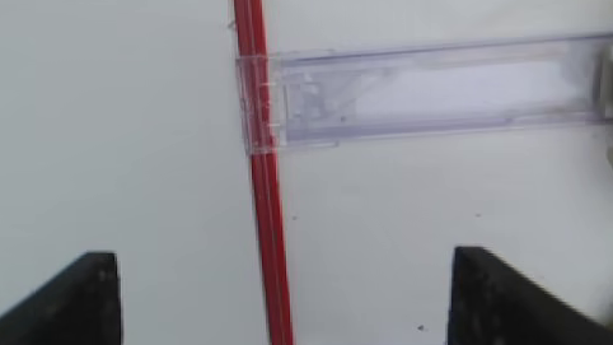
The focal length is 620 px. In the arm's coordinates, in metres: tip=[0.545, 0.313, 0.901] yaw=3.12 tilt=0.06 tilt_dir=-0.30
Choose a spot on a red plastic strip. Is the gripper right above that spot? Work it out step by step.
Red plastic strip: at (256, 141)
Where the gripper would land: (299, 104)
Gap right in the picture ≈ -0.018 m
Gap up in the picture ≈ -0.015 m
Picture right, in the arm's axes = (cos(yaw), sin(yaw)) = (cos(3.12), sin(3.12)) = (-1.000, 0.022)
Picture up, in the arm's axes = (-sin(yaw), cos(yaw)) = (-0.022, -1.000)
Move = gap right × picture right + gap up × picture up = -0.018 × (-1.000, 0.022) + (-0.015) × (-0.022, -1.000) = (0.018, 0.015) m
New position = tip + move = (0.545, 0.313) + (0.018, 0.015) = (0.563, 0.328) m
Distance to move = √(0.018² + 0.015²) = 0.023 m
Lined up (within 0.02 m)? 0.023 ≥ 0.02, so no
